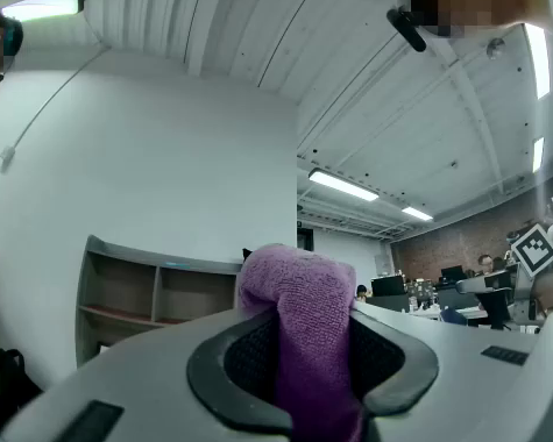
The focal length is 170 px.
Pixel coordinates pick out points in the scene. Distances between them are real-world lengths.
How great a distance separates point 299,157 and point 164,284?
2.196m

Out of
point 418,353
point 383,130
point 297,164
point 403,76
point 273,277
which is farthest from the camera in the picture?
point 297,164

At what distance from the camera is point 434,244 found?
3.689 metres

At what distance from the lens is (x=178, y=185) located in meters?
0.891

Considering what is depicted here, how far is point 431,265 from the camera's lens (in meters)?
3.672

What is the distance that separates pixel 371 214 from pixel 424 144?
2246mm

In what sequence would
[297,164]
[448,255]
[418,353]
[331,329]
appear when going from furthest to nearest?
[448,255]
[297,164]
[331,329]
[418,353]

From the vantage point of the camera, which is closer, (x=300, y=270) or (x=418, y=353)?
(x=418, y=353)

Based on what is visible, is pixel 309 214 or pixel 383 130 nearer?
pixel 383 130

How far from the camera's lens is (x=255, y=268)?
0.113 m

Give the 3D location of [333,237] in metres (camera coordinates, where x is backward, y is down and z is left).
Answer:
(-4.591, 0.474, -1.541)

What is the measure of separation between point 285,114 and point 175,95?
0.930m

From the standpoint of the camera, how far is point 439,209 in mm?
3399

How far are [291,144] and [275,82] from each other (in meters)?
0.737

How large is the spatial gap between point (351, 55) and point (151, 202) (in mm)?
1828

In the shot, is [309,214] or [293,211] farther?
[309,214]

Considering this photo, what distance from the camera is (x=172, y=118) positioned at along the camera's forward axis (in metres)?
1.000

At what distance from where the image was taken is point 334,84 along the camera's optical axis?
1348 millimetres

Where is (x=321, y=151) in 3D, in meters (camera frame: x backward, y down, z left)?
(-2.225, -0.951, -0.599)

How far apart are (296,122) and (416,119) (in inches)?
58.10

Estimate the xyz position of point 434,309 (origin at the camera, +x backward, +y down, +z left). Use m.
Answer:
(-1.493, 1.151, -1.878)

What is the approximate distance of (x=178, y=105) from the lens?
1045 mm

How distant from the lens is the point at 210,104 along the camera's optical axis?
115.5 centimetres
